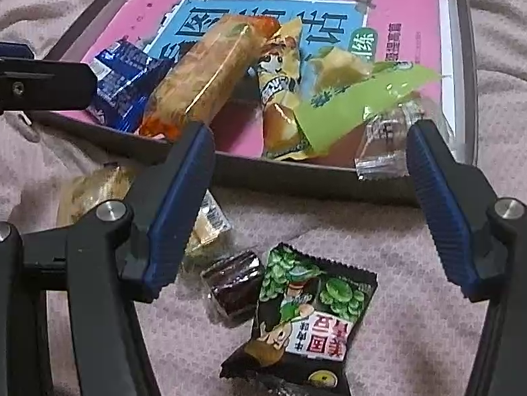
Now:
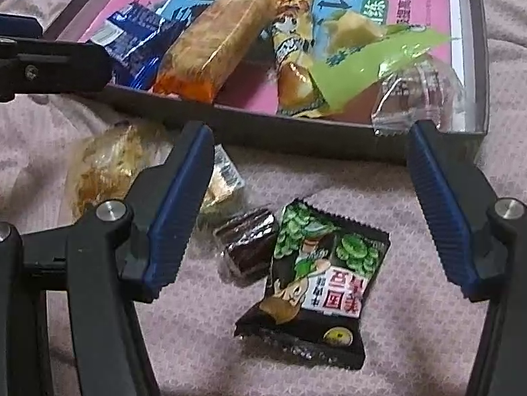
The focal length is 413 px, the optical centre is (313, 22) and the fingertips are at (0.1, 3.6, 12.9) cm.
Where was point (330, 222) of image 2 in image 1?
[315, 266]
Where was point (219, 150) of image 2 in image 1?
[205, 193]
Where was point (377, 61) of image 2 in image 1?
[362, 103]
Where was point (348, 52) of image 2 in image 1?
[333, 93]
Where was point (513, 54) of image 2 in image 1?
[506, 85]
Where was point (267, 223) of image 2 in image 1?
[253, 267]
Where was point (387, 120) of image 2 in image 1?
[371, 164]
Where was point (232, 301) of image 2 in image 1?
[219, 341]
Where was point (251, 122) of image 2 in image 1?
[236, 164]
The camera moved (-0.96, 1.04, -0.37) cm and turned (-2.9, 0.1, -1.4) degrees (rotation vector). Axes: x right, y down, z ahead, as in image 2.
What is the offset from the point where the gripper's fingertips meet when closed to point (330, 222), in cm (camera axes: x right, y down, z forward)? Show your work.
In image 1: (315, 266)
Lens distortion: too large to triangulate
Depth ≈ 16.7 cm
Right of the camera ≈ 0.7 cm
Down from the camera ≈ 8.8 cm
From the fingertips = (right, down, depth) - fingertips = (0.7, 8.8, 16.7) - (0.1, 3.6, 12.9) = (0.6, 5.2, 3.8) cm
Would the fingertips close on that exact spot? no
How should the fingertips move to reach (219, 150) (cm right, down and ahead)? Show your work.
In image 1: (205, 193)
Lens distortion: too large to triangulate
Depth ≈ 20.3 cm
Right of the camera ≈ -4.9 cm
Down from the camera ≈ 6.6 cm
From the fingertips = (right, down, depth) - fingertips = (-4.9, 6.6, 20.3) - (0.1, 3.6, 12.9) = (-5.0, 3.0, 7.4) cm
Would the fingertips close on that exact spot? no
